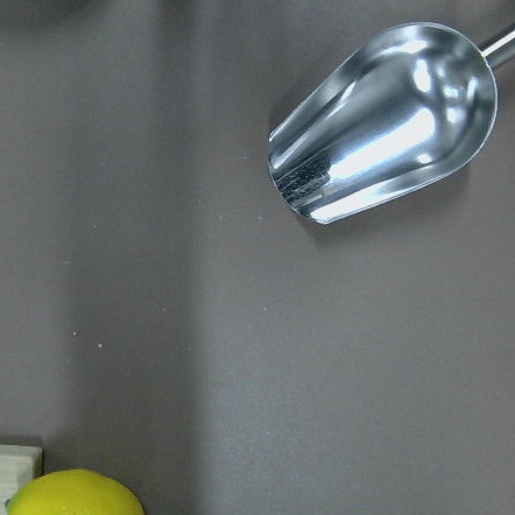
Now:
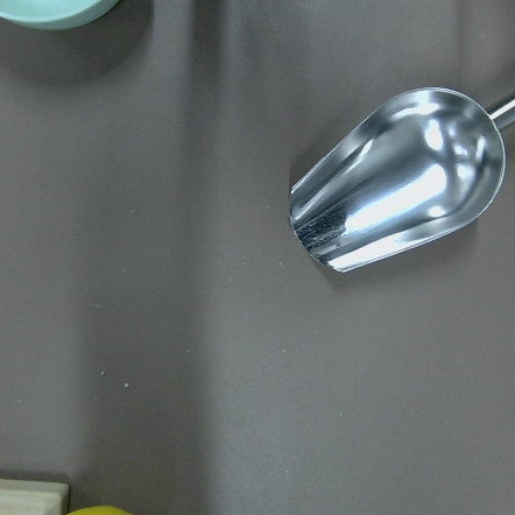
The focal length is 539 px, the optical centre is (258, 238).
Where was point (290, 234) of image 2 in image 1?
[270, 186]
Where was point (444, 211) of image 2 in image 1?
[432, 158]
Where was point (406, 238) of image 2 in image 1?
[391, 187]
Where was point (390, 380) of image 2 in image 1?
[376, 338]
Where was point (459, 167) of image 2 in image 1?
[449, 110]
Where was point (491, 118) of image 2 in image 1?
[483, 55]
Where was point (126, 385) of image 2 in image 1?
[99, 345]
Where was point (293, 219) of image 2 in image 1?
[272, 169]
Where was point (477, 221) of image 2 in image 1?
[467, 166]
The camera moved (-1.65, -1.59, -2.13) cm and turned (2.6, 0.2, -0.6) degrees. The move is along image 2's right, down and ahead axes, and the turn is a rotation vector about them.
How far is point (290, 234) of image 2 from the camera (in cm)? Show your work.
Same point in image 1: (270, 186)
Lens distortion: small
Corrected for the turn = (270, 186) rotated by (-2.6, -0.2, 0.6) degrees = (268, 211)
Shift in y = 211 - 234 = -23 px
Pixels from centre = 211 - 238 = -27 px
Depth = (focal length · move down - pixels from centre · move ahead) / shift = (539 · (-1.59) - (-27) · (-2.13)) / (-23) = (-857.01 - 57.51) / (-23) = -914.52 / (-23) = 39.8 cm
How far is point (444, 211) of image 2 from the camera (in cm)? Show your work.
Same point in image 1: (432, 158)
Lens distortion: small
Corrected for the turn = (432, 158) rotated by (-2.6, -0.2, 0.6) degrees = (430, 185)
Shift in y = 185 - 211 = -26 px
Pixels from centre = 185 - 238 = -53 px
Depth = (focal length · move down - pixels from centre · move ahead) / shift = (539 · (-1.59) - (-53) · (-2.13)) / (-26) = (-857.01 - 112.89) / (-26) = -969.9 / (-26) = 37.3 cm
